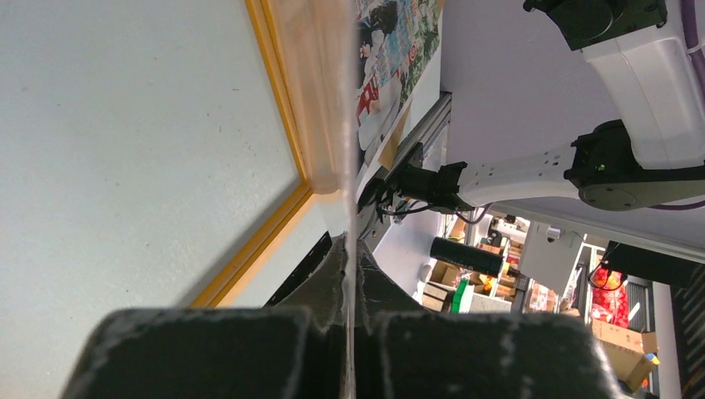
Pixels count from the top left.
**checking depth order, the spot at pixel <397, 261> or the spot at pixel <17, 344> nearer the camera?
A: the spot at pixel <397, 261>
B: the spot at pixel <17, 344>**
B: the spot at pixel <17, 344>

**How much more distant than the spot at pixel <126, 61> is the spot at pixel <664, 345>?
A: 303.7 centimetres
B: 138.2 centimetres
C: 28.6 centimetres
D: 62.9 centimetres**
A: 303.7 centimetres

**Relative to the spot at pixel <401, 372>, how far back does the spot at pixel <124, 17> sit?
A: 19.3 centimetres
B: 10.5 centimetres**
A: 19.3 centimetres

